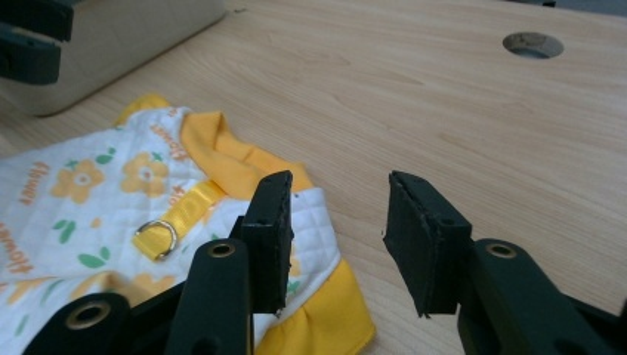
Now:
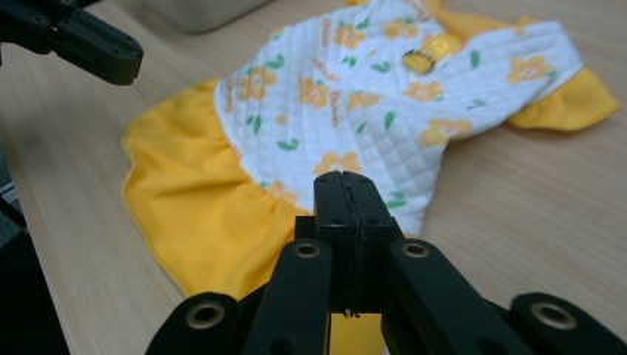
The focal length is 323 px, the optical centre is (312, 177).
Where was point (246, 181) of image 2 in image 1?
hidden
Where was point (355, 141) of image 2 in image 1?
hidden
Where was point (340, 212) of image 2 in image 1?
on the gripper
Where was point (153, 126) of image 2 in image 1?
out of view
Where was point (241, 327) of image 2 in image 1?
on the gripper
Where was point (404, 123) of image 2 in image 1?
hidden
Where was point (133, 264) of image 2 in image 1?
out of view
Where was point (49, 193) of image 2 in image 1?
out of view
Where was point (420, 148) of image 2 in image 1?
hidden
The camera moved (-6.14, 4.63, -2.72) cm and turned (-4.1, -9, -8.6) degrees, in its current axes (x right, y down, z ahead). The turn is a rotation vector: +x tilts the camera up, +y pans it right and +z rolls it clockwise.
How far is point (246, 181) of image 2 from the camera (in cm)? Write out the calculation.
In image 1: hidden, so can't triangulate
Estimated depth ≈ 20.7 cm
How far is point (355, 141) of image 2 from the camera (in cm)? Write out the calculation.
In image 1: hidden, so can't triangulate
Estimated depth ≈ 20.9 cm
